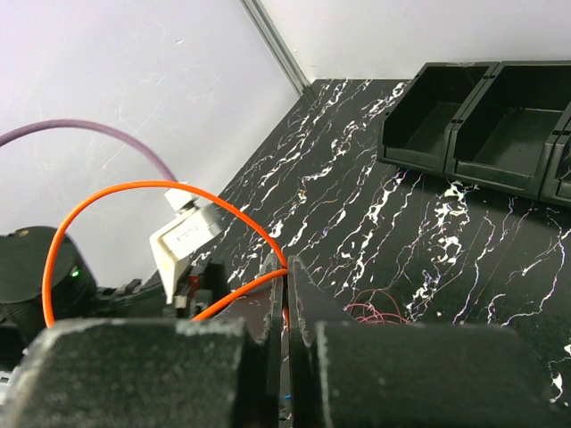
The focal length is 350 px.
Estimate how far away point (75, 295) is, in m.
0.23
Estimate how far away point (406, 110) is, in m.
0.57
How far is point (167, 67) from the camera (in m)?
0.73
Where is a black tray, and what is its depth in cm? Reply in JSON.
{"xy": [417, 125], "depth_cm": 60.2}
